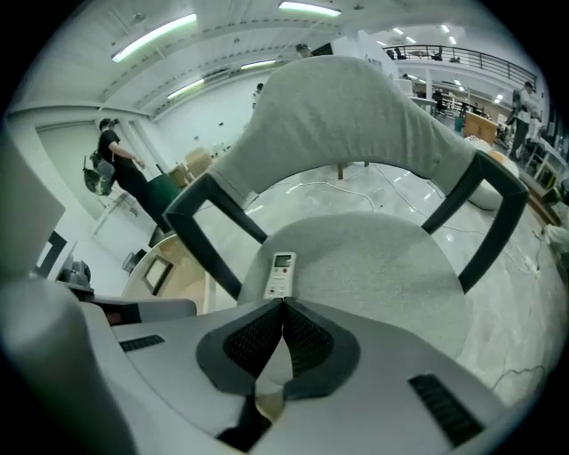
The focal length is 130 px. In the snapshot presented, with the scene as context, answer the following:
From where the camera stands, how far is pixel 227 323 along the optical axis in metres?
0.064

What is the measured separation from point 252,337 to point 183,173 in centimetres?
404.3

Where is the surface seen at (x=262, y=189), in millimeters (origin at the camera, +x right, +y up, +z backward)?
(-56, 106, -321)

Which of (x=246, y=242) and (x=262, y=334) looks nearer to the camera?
(x=262, y=334)

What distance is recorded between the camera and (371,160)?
27.7 centimetres

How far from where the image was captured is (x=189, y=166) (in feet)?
8.631

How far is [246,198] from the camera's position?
0.293 m

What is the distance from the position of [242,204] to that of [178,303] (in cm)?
22.8

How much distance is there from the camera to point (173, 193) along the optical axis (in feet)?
6.992

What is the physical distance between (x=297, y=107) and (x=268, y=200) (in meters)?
1.047

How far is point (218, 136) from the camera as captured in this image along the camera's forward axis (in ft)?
13.876

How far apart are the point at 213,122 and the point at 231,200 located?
19.679 ft

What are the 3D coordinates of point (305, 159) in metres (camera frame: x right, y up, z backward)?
(0.051, 0.185, -0.314)

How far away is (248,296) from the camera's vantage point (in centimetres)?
23.9

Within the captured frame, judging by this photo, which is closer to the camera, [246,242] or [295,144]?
[295,144]

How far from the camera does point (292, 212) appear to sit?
3.451 feet

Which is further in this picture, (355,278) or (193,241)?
(355,278)

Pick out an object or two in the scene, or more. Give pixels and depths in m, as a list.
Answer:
- white remote control (280, 275): 0.226 m
